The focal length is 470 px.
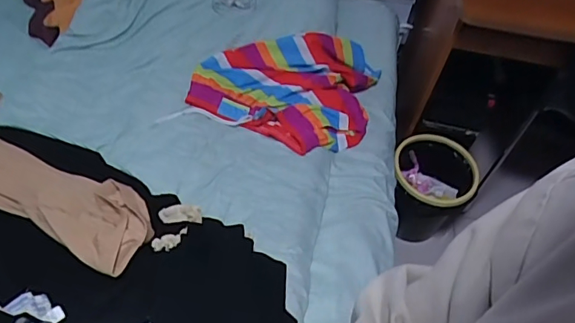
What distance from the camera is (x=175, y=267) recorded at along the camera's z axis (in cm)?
87.4

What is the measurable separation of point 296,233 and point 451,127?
0.760 metres

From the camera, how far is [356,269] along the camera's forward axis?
3.440 feet

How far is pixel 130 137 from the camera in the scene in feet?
3.557

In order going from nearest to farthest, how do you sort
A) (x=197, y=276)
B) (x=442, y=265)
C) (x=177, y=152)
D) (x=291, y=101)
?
(x=442, y=265)
(x=197, y=276)
(x=177, y=152)
(x=291, y=101)

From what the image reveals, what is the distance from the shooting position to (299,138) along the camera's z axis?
3.781ft

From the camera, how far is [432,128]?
153.3cm

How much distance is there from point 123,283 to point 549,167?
4.766 ft

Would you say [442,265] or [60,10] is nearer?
[442,265]

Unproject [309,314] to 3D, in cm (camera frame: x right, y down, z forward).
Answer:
(4.4, 30.3, 93.8)

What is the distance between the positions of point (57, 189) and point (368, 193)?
2.324 feet

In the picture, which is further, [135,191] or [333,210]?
[333,210]

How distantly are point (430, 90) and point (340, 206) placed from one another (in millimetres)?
538

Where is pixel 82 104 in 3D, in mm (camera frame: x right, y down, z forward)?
(-500, -138, 1151)

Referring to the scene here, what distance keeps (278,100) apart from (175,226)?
1.487 ft

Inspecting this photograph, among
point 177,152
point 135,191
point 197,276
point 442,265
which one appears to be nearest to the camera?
point 442,265

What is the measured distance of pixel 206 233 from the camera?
2.989 feet

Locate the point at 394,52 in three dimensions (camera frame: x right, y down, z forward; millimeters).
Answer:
(440, -450, 1946)

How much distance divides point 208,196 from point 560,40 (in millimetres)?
1011

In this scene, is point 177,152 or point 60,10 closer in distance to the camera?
point 177,152

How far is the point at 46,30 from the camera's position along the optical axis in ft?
4.204

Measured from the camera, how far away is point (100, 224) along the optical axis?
0.912 meters

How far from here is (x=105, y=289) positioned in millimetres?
851
